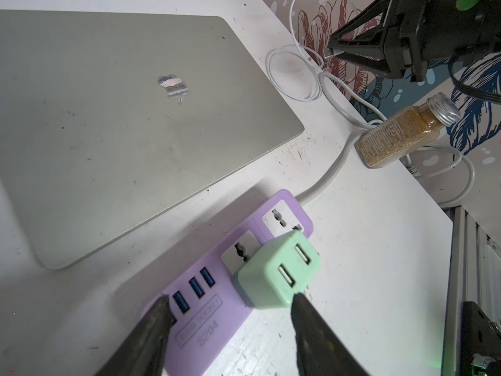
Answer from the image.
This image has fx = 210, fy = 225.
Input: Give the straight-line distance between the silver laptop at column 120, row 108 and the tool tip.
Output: Approx. 17.4cm
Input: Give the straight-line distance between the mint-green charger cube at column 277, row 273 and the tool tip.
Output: Approx. 3.3cm
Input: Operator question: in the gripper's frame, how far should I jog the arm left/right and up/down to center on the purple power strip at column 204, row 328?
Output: 1.5cm left, then 4.3cm down
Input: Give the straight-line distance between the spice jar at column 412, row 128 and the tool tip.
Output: Approx. 33.7cm
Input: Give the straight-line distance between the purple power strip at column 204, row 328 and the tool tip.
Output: Approx. 4.8cm
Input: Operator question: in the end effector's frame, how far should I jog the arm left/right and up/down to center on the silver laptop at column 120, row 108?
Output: 9.6cm left, then 6.0cm up
